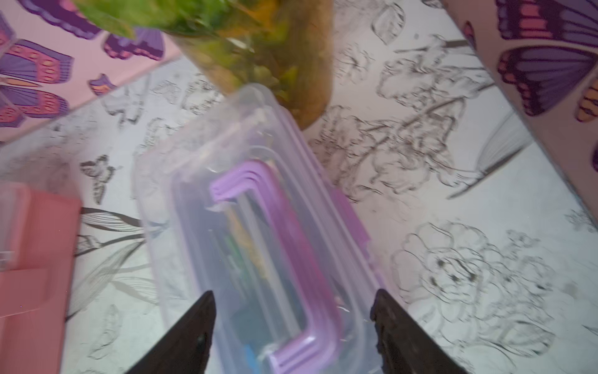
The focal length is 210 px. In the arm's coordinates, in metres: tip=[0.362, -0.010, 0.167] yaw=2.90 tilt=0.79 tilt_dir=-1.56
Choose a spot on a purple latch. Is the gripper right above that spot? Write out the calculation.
Purple latch: at (310, 352)
Going straight down, the gripper lands at: (328, 273)
Offset right in the picture ≈ 0.002 m
Offset up in the picture ≈ -0.027 m
Picture right, in the arm's axes = (cos(yaw), sin(yaw)) = (cos(2.90), sin(2.90)) = (-0.971, 0.239)
Picture up, in the arm's axes = (-sin(yaw), cos(yaw)) = (-0.239, -0.971)
Move = offset right * picture right + offset up * picture up = 0.002 * (-0.971, 0.239) + (-0.027) * (-0.239, -0.971) = (0.005, 0.027) m
Goal = tip + move = (0.362, -0.010) + (0.005, 0.027) = (0.367, 0.017) m
Distance to move = sqrt(0.005^2 + 0.027^2) = 0.027 m
Lined up (within 0.02 m)? 0.027 >= 0.02, so no
